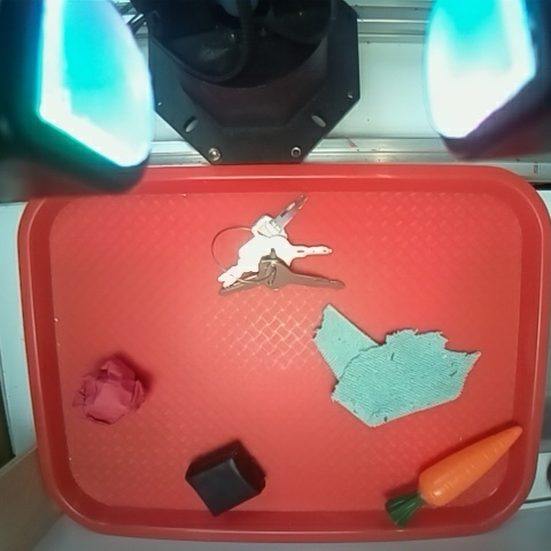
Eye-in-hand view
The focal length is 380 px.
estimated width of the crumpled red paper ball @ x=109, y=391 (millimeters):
49
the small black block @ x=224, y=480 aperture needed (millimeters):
50
